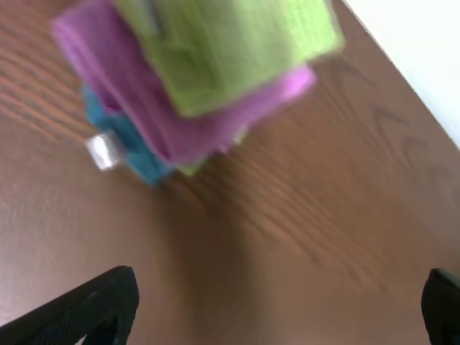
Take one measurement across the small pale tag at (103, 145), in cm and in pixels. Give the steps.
True size ≈ 2.4 cm
Edges: (98, 134), (114, 167)
Apparent size = sqrt((114 - 98)^2 + (167 - 134)^2) = 37 px
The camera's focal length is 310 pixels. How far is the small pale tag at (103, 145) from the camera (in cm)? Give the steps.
Depth = focal length * true size / apparent size = 310 * 2.4 / 37 = 20.1 cm
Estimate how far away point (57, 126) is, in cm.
24.0
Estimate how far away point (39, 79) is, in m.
0.23
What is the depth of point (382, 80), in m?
0.53
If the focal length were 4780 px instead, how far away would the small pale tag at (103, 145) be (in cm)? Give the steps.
Depth = focal length * true size / apparent size = 4780 * 2.4 / 37 = 310.1 cm
